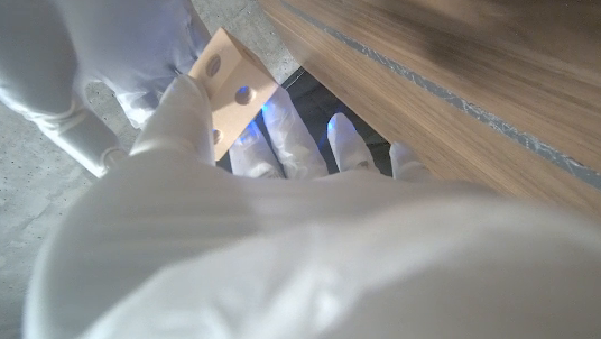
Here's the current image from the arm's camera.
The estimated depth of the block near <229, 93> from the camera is 0.12m.
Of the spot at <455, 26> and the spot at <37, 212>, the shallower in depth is the spot at <455, 26>.
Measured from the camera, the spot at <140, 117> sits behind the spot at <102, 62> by 0.04m.
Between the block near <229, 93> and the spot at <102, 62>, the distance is 0.10m.
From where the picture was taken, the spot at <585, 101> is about 0.13m away.
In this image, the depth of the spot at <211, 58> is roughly 0.12m.
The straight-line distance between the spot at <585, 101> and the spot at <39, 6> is 0.30m.
